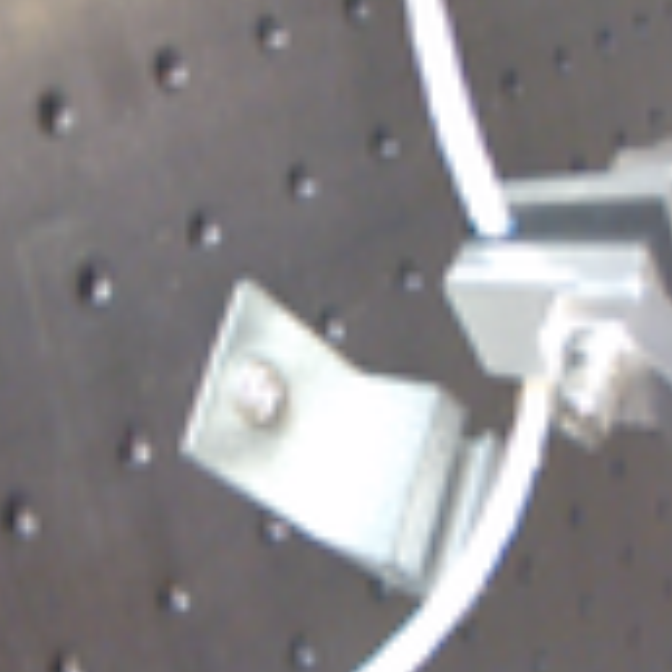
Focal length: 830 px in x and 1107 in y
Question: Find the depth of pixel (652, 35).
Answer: 26.2 cm or so.

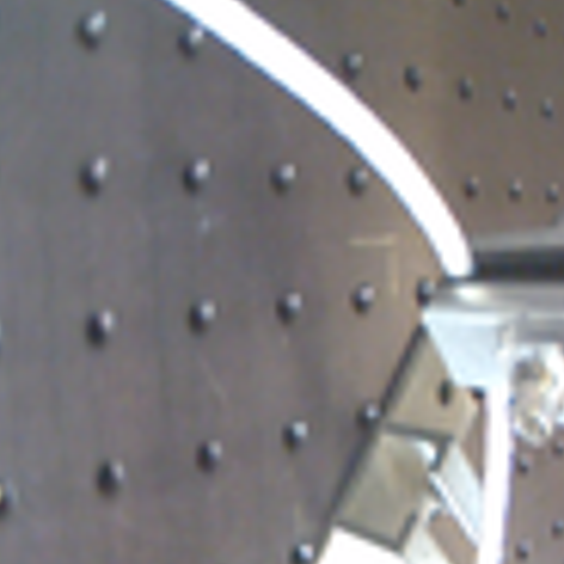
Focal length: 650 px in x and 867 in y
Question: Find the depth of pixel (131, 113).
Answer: 14.3 cm or so.

